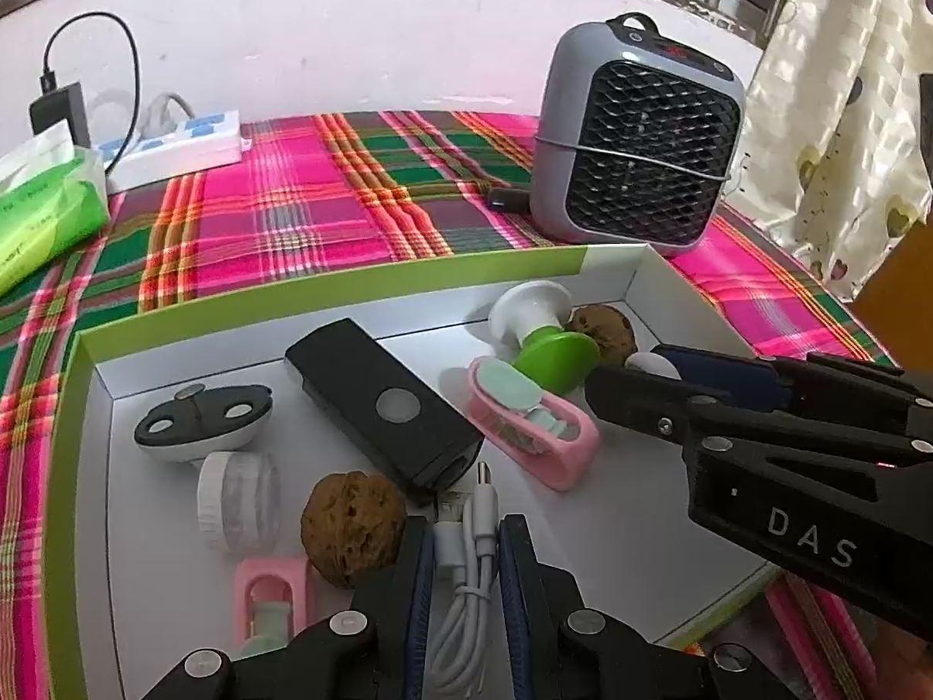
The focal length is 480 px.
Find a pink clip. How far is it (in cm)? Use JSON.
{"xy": [556, 461], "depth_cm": 14.4}
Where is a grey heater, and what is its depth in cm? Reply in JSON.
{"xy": [642, 114], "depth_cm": 19.5}
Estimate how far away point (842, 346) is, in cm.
25.9
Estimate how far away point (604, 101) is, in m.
0.190
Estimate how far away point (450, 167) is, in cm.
31.8
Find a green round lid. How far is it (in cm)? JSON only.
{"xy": [556, 359], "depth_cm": 15.8}
